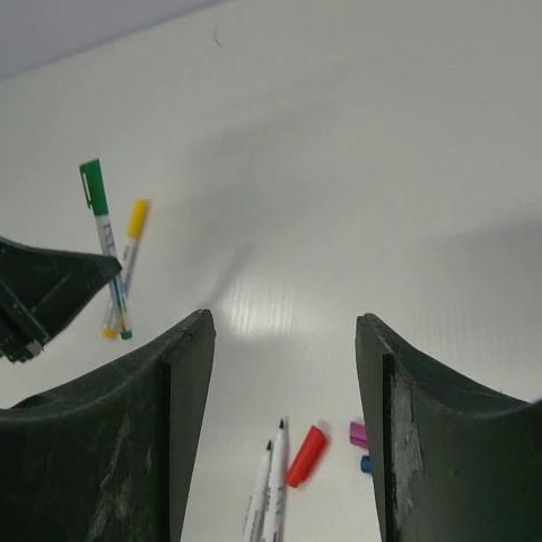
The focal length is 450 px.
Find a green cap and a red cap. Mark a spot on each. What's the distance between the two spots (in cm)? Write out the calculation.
Green cap: at (92, 174), depth: about 31.4 cm
Red cap: at (314, 445), depth: about 30.2 cm
Gap across the image: about 24.5 cm
Depth gap = 31.4 - 30.2 = 1.2 cm
Total distance = sqrt(gap across the image^2 + depth gap^2) = sqrt(24.5^2 + 1.2^2) = 24.5 cm
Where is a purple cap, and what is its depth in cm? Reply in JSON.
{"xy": [355, 439], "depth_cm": 29.2}
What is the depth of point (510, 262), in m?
0.301
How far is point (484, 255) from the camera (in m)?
0.309
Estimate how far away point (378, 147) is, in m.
0.373
